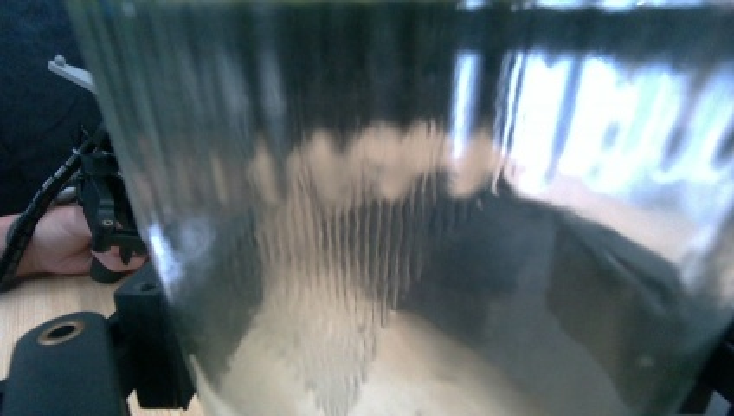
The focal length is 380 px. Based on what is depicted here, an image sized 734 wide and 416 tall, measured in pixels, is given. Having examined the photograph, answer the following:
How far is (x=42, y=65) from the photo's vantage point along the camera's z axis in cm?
86.7

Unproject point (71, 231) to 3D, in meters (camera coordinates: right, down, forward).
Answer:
(-0.226, 0.018, 0.287)

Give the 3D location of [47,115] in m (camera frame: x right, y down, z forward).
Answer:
(-0.767, -0.222, 0.899)

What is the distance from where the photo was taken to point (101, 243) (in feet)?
0.74

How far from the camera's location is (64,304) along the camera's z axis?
0.30 meters

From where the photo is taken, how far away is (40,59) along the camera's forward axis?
0.86 m

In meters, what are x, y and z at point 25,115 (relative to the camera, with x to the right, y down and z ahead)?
(-0.795, -0.215, 0.871)

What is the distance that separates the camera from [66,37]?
0.88 m

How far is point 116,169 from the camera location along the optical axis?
0.27 meters

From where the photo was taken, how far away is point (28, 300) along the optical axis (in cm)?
30.2

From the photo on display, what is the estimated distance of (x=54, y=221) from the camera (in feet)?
0.94

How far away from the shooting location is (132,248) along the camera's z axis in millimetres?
237
